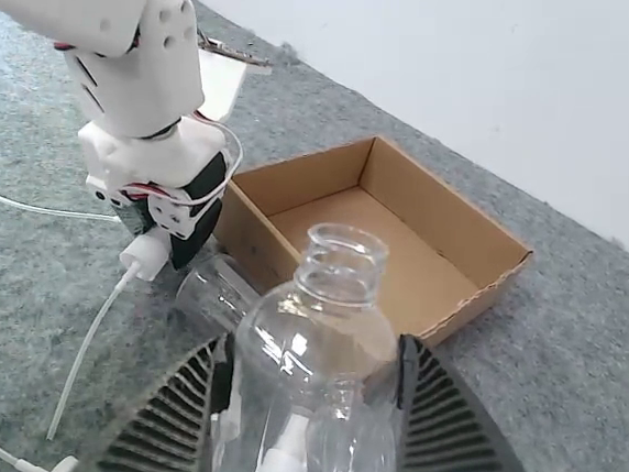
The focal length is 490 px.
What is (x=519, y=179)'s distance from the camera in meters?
0.489

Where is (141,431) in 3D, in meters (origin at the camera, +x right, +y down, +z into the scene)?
(-0.031, 0.035, 0.088)

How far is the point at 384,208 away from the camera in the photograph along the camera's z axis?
0.418 m

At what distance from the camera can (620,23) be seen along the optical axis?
1.280 feet

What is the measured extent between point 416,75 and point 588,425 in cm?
36.0

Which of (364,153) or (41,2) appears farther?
(364,153)

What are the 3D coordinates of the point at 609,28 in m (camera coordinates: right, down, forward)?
(0.235, -0.166, 0.396)

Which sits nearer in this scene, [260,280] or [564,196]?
[260,280]

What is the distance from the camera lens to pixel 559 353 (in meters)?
0.339

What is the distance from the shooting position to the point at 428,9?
0.481 m

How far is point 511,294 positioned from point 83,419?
0.297 metres

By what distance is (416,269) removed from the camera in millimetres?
372

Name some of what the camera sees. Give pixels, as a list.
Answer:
- clear bottle (322,325)

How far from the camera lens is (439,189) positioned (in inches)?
14.47

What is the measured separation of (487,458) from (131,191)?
21.3cm

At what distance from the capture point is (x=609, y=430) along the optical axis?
0.987 feet

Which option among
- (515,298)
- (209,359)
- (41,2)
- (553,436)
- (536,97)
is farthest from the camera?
(536,97)

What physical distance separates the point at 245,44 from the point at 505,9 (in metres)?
0.303
